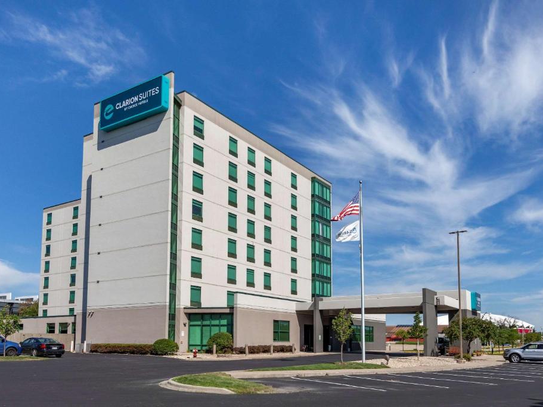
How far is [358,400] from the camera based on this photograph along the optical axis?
61.2ft

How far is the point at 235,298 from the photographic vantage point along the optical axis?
5235 centimetres

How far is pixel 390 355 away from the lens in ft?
178

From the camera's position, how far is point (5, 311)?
142 feet

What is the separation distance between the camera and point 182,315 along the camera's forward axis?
172 ft

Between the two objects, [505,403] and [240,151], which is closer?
[505,403]

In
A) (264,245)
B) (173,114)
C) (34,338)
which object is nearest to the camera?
(34,338)

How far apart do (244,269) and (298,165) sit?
1908 cm

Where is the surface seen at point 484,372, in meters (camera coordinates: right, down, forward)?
(13.31, 10.52, 35.23)

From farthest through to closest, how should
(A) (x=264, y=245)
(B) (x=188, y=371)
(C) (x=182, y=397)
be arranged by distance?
1. (A) (x=264, y=245)
2. (B) (x=188, y=371)
3. (C) (x=182, y=397)

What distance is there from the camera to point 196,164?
56.0m

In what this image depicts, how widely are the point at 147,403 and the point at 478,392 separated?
521 inches

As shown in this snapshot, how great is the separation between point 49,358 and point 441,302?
3470cm

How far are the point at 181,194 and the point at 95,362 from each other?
20.6m

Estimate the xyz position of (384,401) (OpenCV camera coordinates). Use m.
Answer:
(3.65, 6.44, 18.32)

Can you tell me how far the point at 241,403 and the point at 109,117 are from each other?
152 ft

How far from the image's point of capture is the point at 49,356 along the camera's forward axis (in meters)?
42.5

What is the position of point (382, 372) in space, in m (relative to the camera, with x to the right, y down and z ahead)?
(6.30, 9.59, 32.12)

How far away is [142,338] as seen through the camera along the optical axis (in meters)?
52.0

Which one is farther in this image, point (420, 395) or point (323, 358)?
point (323, 358)

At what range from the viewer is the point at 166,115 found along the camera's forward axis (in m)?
54.0

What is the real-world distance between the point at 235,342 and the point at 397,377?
24.2 meters

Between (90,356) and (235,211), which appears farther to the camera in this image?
(235,211)
